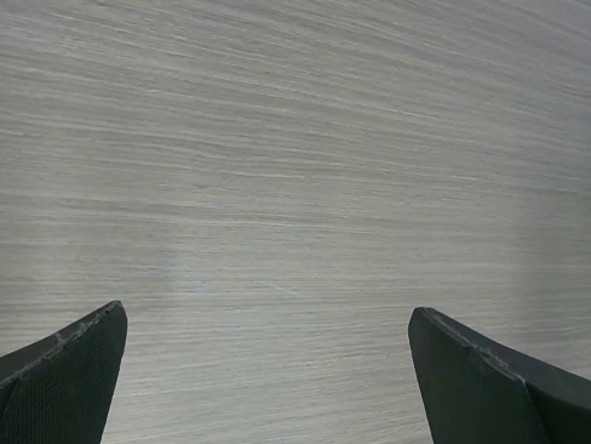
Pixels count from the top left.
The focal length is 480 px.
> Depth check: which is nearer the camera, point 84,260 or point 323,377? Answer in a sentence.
Measured from the camera, the closer of point 84,260 and point 323,377 is point 84,260.
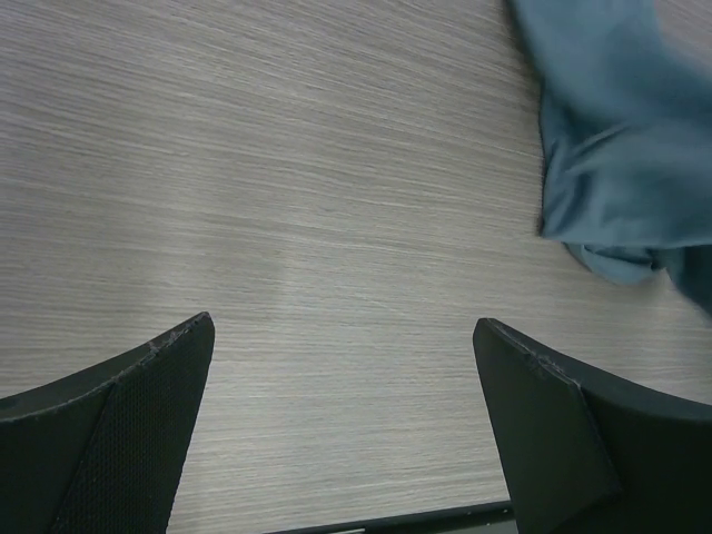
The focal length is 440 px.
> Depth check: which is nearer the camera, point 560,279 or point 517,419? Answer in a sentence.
Measured from the camera, the closer of point 560,279 and point 517,419 is point 517,419.
